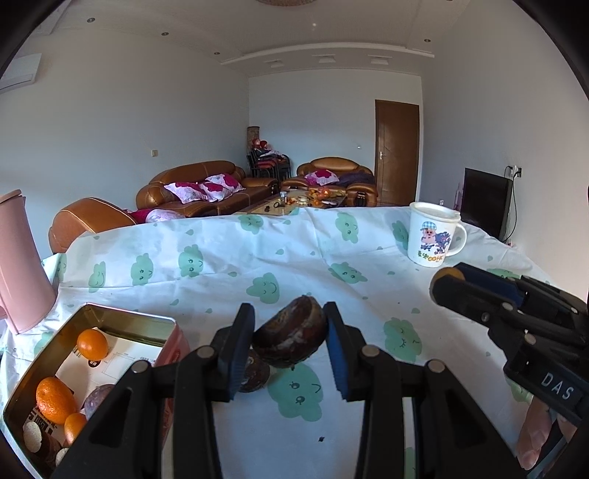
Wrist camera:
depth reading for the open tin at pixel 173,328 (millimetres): 164
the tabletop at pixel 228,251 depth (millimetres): 367
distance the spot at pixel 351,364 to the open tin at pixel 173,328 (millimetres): 152
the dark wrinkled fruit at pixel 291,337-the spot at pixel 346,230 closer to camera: dark wrinkled fruit at pixel 291,337
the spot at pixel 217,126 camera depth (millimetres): 3364
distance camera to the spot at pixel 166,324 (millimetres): 179
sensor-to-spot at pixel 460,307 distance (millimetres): 93
